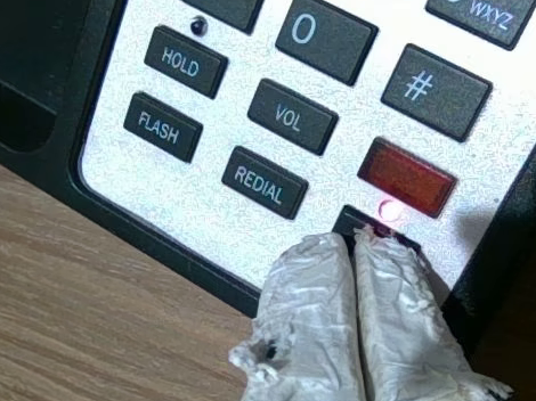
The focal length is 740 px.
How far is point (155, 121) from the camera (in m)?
0.131
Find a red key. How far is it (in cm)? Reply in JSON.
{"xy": [405, 176], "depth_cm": 11.9}
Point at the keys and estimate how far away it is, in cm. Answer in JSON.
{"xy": [303, 31], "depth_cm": 11.9}
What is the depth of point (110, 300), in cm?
17.1
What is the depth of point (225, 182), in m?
0.129
